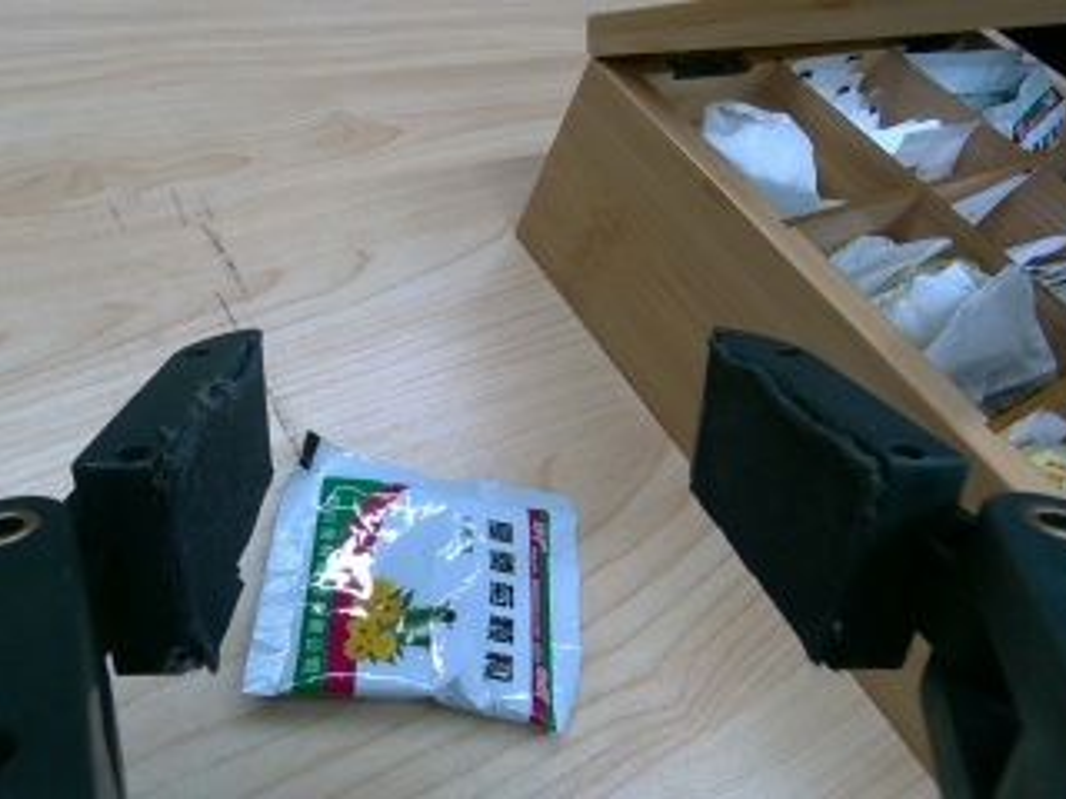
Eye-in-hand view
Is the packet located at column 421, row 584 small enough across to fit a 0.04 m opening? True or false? false
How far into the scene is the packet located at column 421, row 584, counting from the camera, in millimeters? 175 mm
